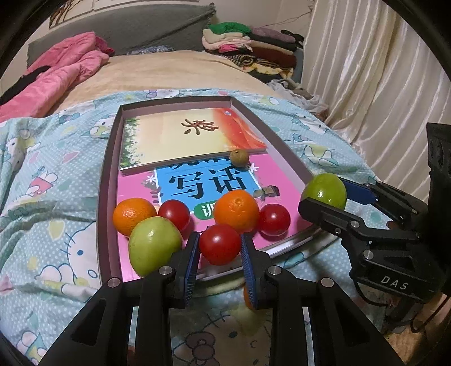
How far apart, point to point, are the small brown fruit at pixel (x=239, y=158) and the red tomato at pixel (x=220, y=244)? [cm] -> approx. 12.9 cm
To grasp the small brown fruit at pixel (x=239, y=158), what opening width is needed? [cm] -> approx. 2.4 cm
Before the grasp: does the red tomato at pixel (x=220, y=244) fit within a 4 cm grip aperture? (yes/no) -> yes
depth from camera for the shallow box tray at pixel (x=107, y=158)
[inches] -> approx. 6.5 in
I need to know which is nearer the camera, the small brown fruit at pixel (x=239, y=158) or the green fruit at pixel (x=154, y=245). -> the green fruit
